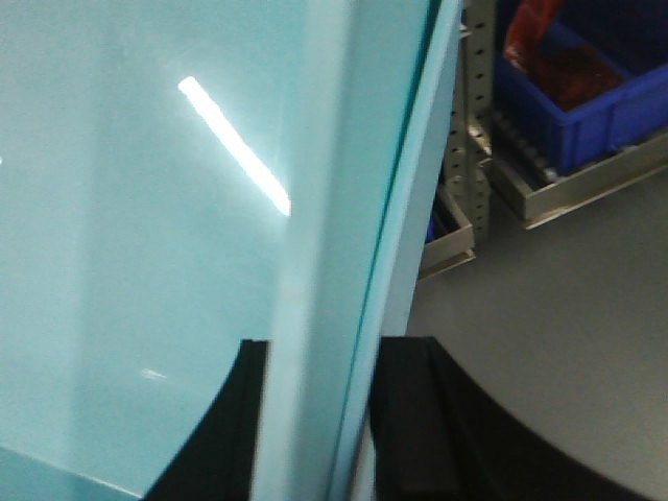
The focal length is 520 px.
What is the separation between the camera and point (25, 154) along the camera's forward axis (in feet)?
0.698

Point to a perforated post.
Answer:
(479, 104)

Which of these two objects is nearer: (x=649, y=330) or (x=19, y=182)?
(x=19, y=182)

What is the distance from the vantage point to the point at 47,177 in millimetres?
213

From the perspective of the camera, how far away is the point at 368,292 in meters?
0.108

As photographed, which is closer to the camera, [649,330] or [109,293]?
[109,293]

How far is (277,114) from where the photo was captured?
0.199 m

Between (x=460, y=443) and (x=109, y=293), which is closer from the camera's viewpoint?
(x=460, y=443)

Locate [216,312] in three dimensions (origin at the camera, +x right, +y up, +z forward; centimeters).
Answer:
(-4.7, -3.2, 20.8)

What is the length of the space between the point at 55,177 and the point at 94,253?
0.112 ft

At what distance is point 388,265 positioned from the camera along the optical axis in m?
0.109

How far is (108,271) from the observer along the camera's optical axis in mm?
213

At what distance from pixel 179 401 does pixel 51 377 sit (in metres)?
0.056

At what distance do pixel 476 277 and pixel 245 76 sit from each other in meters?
0.970

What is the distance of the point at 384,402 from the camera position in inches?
3.68

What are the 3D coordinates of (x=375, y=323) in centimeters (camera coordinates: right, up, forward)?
(0.8, -1.8, 10.4)

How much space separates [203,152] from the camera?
20.1 centimetres

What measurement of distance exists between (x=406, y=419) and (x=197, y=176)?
143 millimetres
